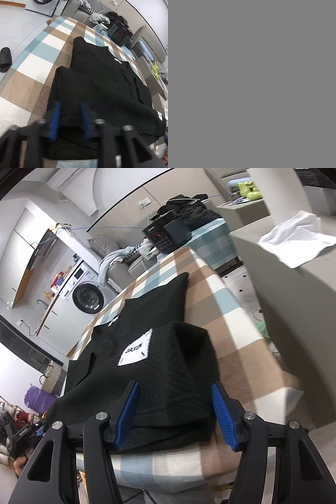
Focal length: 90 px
Distance of the dark appliance at x=120, y=35 from the lens?
(A) 110.6 centimeters (B) 188.9 centimeters (C) 322.7 centimeters
A

Tell me which of the plaid cloth at x=30, y=68 and the black knit garment at x=103, y=80 is more distant from the lens.
(A) the plaid cloth (B) the black knit garment
B

So how much further back is the surface at x=146, y=100 than the surface at x=16, y=82, then?
(A) 40.7 centimeters (B) 27.2 centimeters
B

Let me know the depth of the surface at x=4, y=22.
(A) 90.5 centimeters (B) 197.9 centimeters
A

Given the surface at x=16, y=76 and the surface at x=44, y=41, return the one closer to the camera.
(A) the surface at x=44, y=41 (B) the surface at x=16, y=76
B

